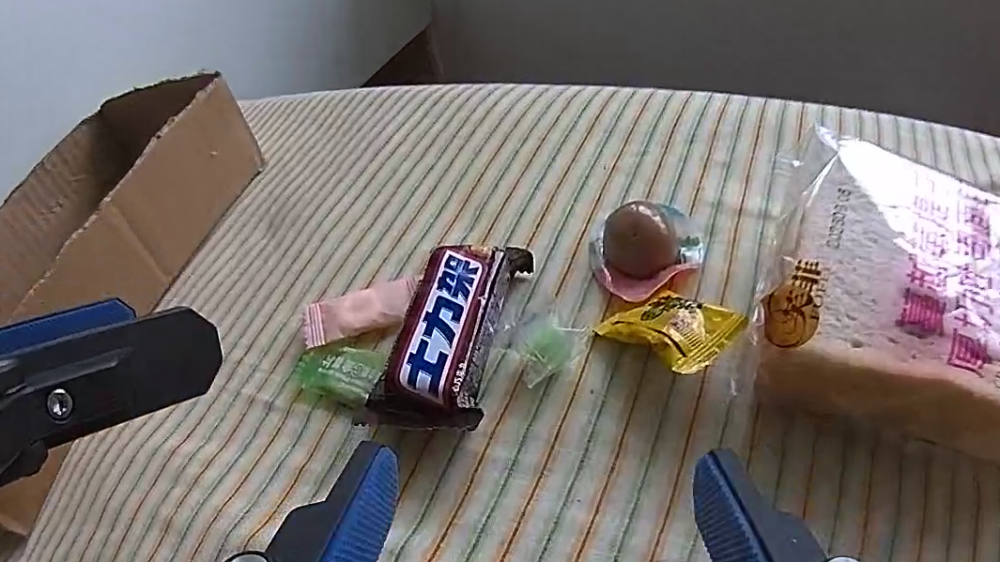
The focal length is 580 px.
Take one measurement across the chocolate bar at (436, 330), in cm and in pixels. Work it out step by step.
Real size ~ 2.9 cm
Opposite edges: (404, 319), (489, 348)
Size in the image = sqrt((489 - 404)**2 + (348 - 319)**2) = 90 px
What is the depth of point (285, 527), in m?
0.084
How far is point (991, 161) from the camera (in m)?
0.202
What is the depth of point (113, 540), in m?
0.159
